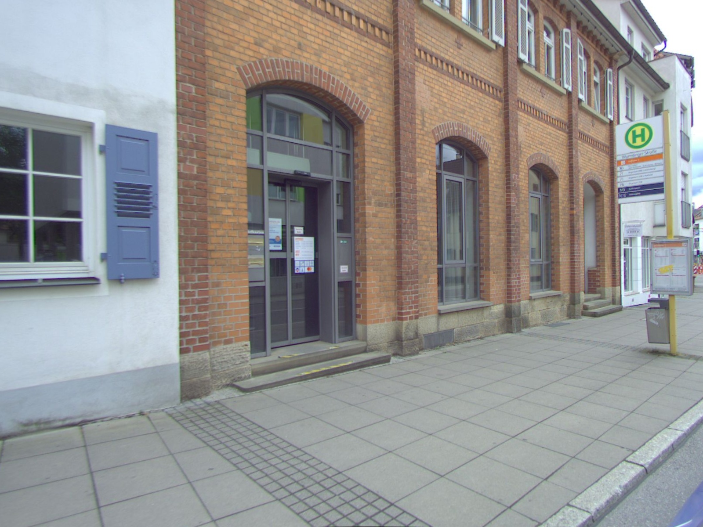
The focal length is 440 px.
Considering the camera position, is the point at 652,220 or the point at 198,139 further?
the point at 652,220

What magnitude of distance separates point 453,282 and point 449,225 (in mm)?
1123

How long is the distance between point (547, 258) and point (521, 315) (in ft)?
9.17

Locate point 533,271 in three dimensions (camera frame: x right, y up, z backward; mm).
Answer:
(4770, -211, -11192)

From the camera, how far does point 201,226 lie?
15.2 feet

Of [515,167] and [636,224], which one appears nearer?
[515,167]

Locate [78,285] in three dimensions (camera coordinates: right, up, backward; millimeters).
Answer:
(-2348, -183, -3880)

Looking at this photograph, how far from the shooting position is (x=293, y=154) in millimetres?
6535

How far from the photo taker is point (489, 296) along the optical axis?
878cm

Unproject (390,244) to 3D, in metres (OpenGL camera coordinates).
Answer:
(0.61, 0.28, -6.74)

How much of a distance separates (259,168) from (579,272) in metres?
9.45

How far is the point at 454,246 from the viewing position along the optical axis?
8859mm

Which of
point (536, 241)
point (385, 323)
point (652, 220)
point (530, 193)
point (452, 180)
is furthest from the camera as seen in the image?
point (652, 220)

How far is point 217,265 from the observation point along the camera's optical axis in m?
4.91

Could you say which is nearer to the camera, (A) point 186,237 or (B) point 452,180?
(A) point 186,237

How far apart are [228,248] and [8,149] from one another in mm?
3053

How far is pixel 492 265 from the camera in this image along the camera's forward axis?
8.76m

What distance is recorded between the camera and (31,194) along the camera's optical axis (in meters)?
3.80

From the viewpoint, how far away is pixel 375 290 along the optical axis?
6496 millimetres

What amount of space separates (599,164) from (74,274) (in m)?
13.7

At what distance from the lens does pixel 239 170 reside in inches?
200

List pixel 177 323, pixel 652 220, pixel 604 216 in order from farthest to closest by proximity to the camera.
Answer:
pixel 652 220, pixel 604 216, pixel 177 323

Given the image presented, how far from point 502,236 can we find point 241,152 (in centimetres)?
594
